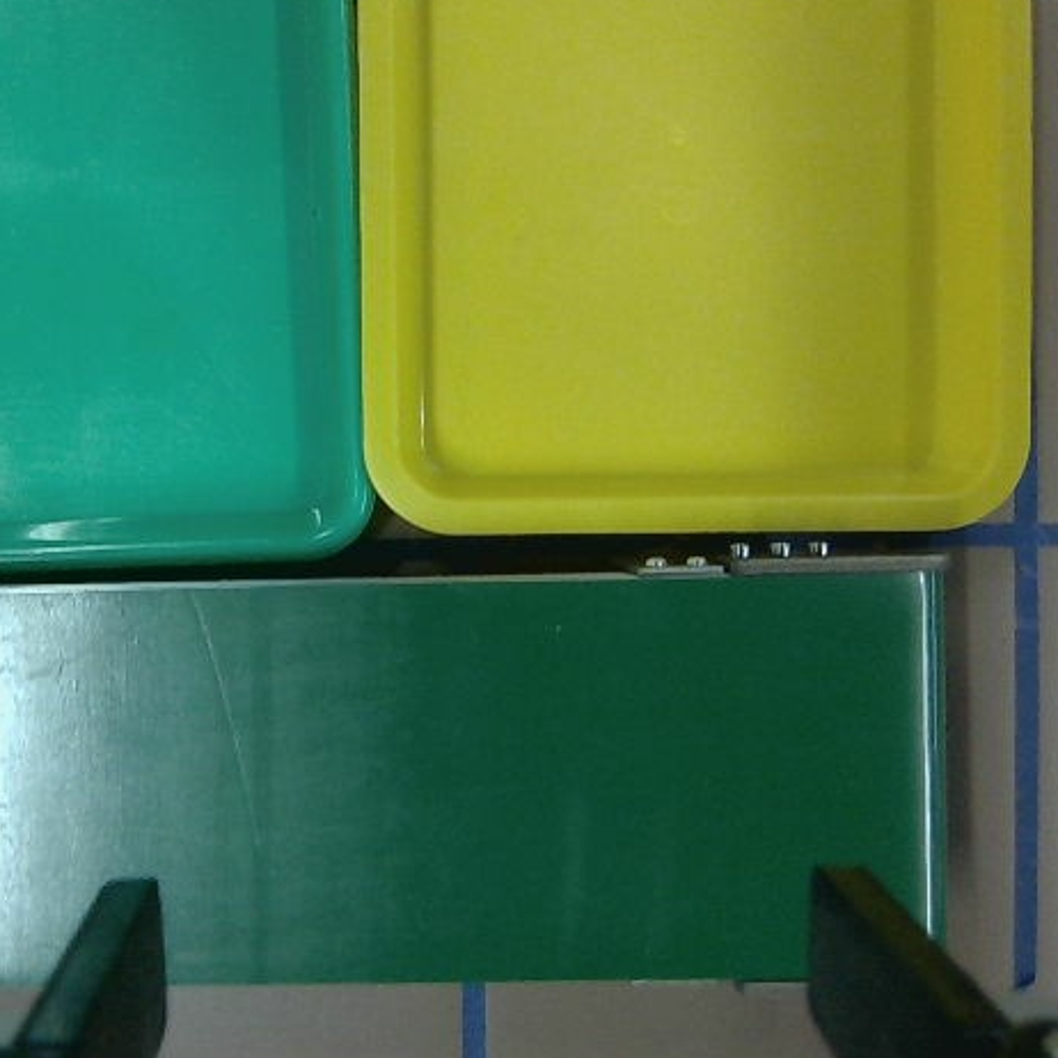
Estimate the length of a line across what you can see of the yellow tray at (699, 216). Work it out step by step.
Physical size ≈ 26.3 cm
Opposite edges: (365, 249), (1029, 249)
Apparent size = 1029 - 365 = 664 px
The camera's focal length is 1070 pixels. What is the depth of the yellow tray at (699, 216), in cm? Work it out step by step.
Distance from the camera = focal length × physical size / apparent size = 1070 × 26.3 / 664 = 42.4 cm
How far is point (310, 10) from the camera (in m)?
0.441
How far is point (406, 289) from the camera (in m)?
0.438
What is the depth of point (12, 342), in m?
0.459
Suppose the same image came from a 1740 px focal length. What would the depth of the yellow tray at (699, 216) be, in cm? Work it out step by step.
Distance from the camera = focal length × physical size / apparent size = 1740 × 26.3 / 664 = 68.9 cm
